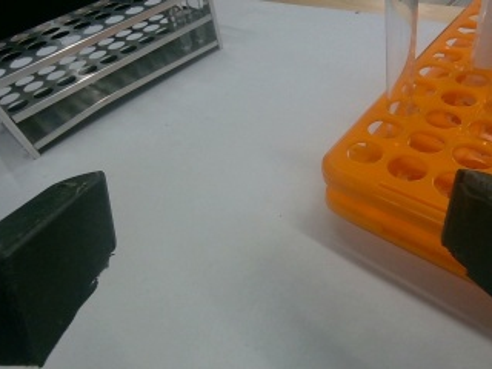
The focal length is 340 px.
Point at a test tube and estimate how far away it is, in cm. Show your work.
Location: (402, 80)
Endpoints: (386, 56), (414, 56)
Size in pixels = 414 − 386 = 28 px
True size ≈ 1.4 cm
Depth = focal length × true size / size in pixels = 340 × 1.4 / 28 = 17.0 cm
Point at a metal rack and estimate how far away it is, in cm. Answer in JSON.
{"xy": [71, 71], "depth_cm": 31.7}
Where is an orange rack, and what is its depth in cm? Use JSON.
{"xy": [392, 163], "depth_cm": 16.5}
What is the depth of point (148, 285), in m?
0.196
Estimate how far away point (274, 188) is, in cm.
23.2
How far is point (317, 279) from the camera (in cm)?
18.0
